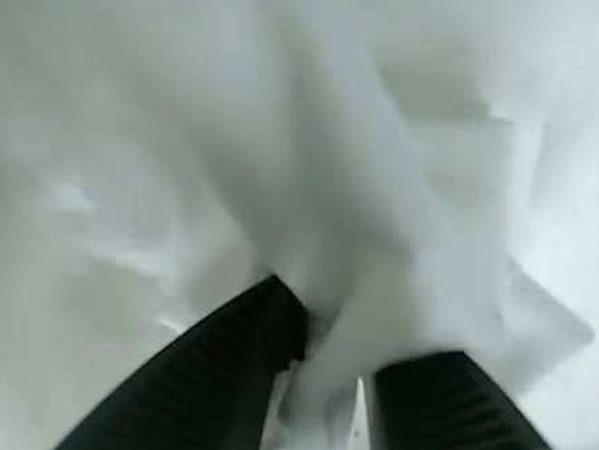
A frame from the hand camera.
**Question:** Could you tell me how far apart the spot at pixel (556, 317) and the white shirt near (347, 154) really are (mm)?
**Answer:** roughly 68 millimeters

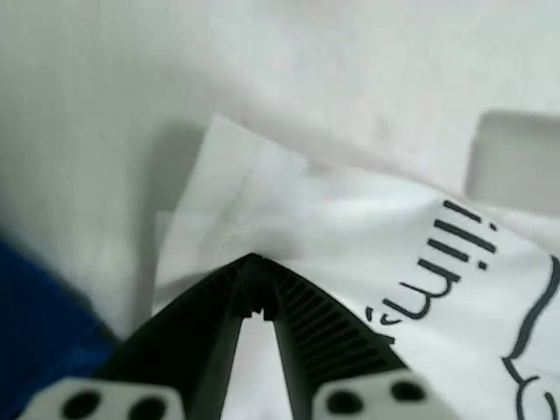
**Question:** Could you tell me how far apart the spot at pixel (469, 68) and the blue shirt near (35, 325) really are (mm)?
**Answer:** roughly 165 millimeters

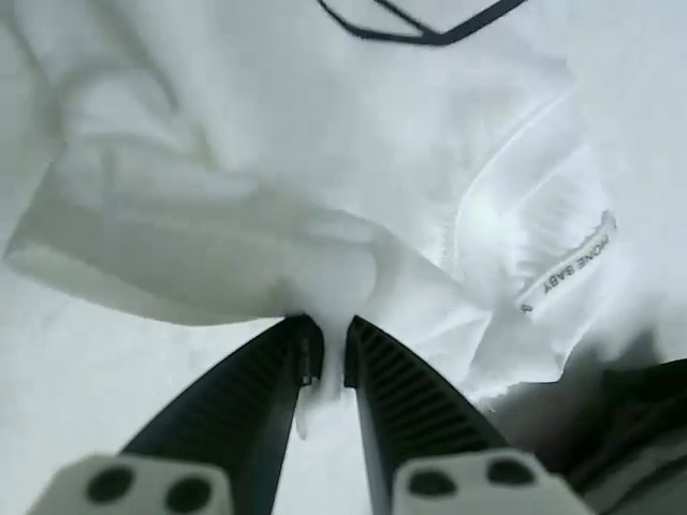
**Question:** Could you tell me how far apart the white shirt near (268, 141) and the spot at pixel (661, 140) really are (mm)?
**Answer:** roughly 164 millimeters

